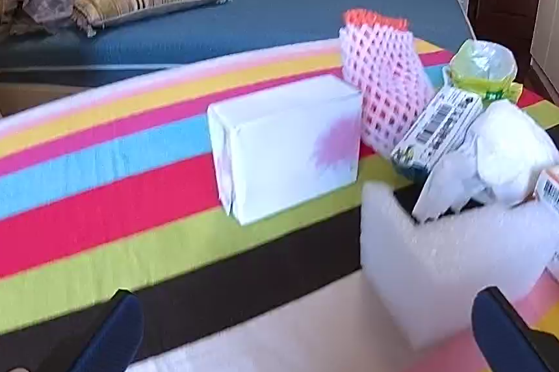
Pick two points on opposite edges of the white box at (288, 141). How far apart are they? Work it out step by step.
True size ≈ 7.4 cm
Endpoints: (274, 87), (304, 201)
Size in pixels = √((304 − 274)² + (201 − 87)²) = 118 px
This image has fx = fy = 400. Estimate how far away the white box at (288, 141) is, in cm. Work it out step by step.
Depth = focal length × true size ÷ size in pixels = 400 × 7.4 ÷ 118 = 25.1 cm
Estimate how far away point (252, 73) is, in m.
0.44
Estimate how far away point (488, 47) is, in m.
0.34
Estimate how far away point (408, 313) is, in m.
0.17
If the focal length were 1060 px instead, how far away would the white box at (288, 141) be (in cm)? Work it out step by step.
Depth = focal length × true size ÷ size in pixels = 1060 × 7.4 ÷ 118 = 66.5 cm
